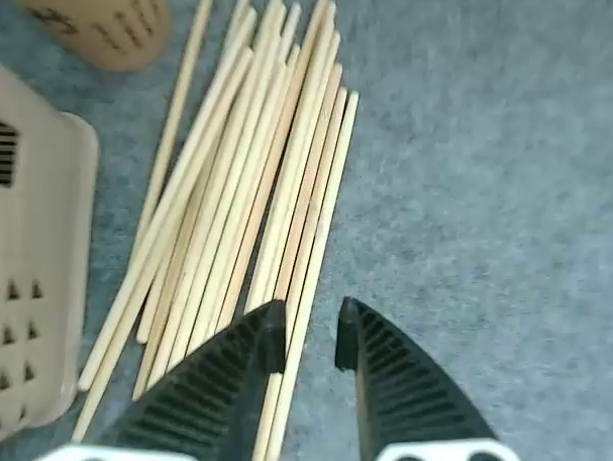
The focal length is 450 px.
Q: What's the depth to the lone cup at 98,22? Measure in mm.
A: That's 192 millimeters.
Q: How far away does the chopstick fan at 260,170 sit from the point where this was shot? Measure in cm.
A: Roughly 23.1 centimeters from the viewpoint.
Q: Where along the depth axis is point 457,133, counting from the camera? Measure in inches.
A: Maybe 9.3 inches.
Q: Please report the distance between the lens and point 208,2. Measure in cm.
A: I'd estimate 24.6 centimeters.
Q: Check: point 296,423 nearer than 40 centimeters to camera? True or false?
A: True.
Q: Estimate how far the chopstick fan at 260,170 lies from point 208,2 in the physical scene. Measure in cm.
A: roughly 9.7 centimeters
